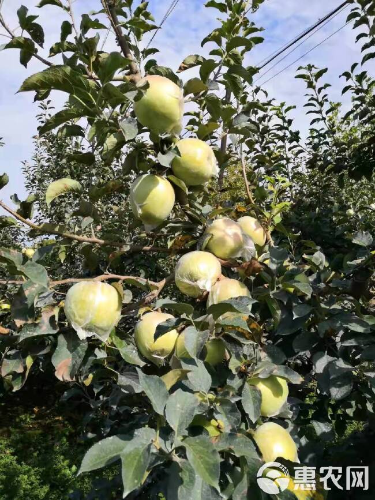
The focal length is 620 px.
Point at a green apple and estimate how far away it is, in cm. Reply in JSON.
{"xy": [160, 105], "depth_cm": 86.6}
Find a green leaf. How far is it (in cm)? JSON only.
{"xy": [62, 83], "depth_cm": 84.4}
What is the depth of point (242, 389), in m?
0.889
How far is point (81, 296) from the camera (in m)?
0.859
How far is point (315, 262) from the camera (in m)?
1.041
